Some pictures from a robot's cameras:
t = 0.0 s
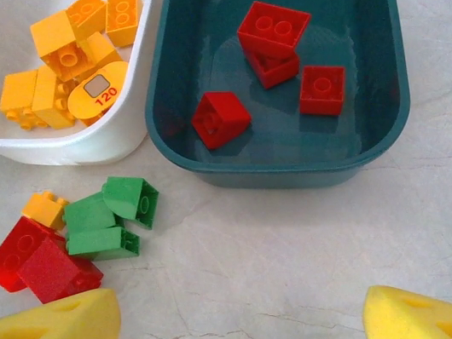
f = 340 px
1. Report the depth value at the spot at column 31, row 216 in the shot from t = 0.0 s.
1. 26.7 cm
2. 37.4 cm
1.
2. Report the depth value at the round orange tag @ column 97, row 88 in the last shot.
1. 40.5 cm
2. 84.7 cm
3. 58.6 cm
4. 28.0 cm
4.
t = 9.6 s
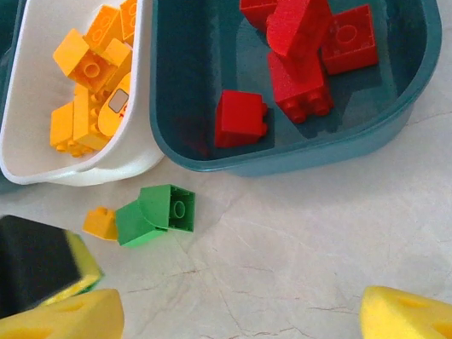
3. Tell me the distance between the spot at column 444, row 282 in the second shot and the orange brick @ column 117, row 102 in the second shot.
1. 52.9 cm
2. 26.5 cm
2.
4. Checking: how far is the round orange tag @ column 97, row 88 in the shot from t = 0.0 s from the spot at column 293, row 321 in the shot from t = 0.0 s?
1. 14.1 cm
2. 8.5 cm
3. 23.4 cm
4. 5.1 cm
3.
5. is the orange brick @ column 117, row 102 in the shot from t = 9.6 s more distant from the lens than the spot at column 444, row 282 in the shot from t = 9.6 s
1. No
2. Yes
2.
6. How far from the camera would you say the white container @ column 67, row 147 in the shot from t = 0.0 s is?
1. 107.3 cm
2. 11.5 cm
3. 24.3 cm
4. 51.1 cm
3.
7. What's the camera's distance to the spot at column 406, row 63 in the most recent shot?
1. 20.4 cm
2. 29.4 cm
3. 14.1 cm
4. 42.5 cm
1.
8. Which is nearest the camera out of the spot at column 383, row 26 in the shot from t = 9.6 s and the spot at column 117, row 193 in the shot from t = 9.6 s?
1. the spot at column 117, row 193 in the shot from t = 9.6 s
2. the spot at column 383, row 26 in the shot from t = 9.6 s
2.
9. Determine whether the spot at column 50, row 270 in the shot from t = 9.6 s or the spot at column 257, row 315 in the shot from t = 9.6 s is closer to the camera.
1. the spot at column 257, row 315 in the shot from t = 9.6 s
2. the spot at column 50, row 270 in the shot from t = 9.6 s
2.
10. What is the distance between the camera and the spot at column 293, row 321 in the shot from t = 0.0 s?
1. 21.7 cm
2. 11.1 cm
1.
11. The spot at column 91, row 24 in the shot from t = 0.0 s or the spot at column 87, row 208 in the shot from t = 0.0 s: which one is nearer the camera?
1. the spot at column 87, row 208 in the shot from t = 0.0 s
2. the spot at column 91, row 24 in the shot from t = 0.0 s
1.
